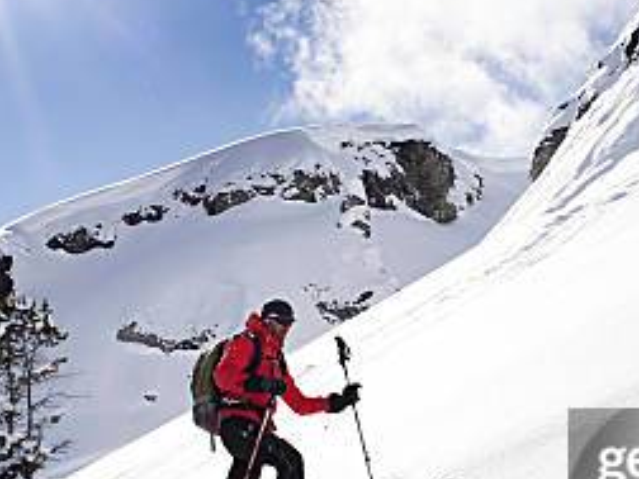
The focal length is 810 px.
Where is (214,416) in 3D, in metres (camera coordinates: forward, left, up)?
(7.02, 0.88, -1.53)

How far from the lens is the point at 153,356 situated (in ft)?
170

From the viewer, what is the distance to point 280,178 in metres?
72.4

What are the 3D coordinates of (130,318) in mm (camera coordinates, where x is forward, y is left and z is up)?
(56125, 12374, -5425)

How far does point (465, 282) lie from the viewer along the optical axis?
2008 cm

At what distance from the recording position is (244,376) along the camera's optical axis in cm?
694

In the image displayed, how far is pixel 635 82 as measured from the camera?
1982 inches

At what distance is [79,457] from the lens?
4043 cm

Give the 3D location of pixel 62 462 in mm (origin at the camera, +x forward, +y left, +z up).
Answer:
(40688, 12358, -10975)

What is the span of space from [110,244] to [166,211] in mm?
5911

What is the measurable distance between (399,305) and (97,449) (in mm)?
24771

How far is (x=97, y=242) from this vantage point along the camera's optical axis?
2661 inches

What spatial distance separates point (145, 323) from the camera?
182 ft

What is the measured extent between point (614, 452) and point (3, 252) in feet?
216

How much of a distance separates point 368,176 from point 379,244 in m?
11.3

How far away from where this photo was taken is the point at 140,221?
229ft
